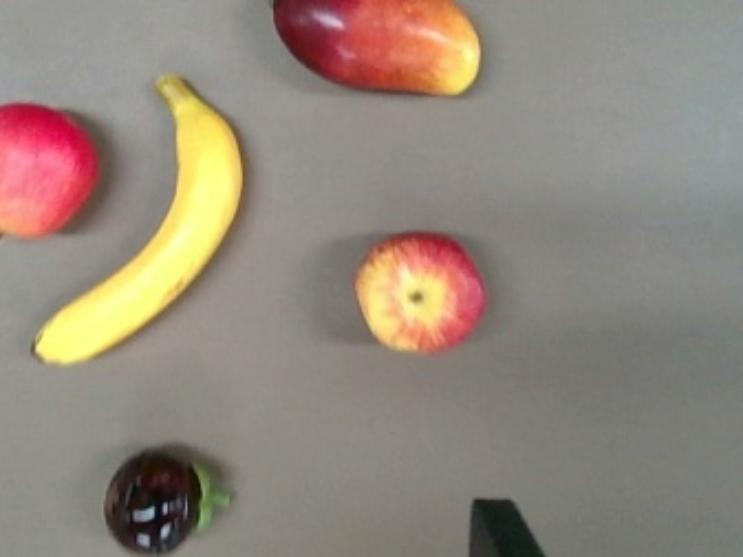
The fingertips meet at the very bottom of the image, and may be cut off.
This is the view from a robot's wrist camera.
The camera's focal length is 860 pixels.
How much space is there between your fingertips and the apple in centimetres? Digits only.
32.2
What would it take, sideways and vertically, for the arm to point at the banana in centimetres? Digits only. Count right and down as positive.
[-5.9, -1.7]
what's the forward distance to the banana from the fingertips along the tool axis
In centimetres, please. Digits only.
34.6
